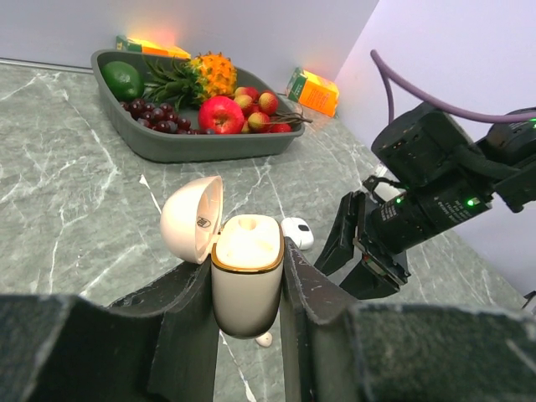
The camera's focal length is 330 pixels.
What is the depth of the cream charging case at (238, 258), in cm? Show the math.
Actual size: about 5.1 cm
Edge pixels: (189, 183), (275, 315)
Size in the image = sqrt((275 - 189)^2 + (315 - 183)^2) = 158 px
Distance = focal length * actual size / size in the image = 330 * 5.1 / 158 = 10.7 cm
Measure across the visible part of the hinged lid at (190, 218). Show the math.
Actual size: about 2.7 cm
Edge pixels: (184, 260), (197, 179)
Size in the image = sqrt((197 - 184)^2 + (260 - 179)^2) = 82 px
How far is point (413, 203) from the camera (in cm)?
33.3
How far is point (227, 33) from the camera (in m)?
0.73
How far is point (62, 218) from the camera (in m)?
0.36
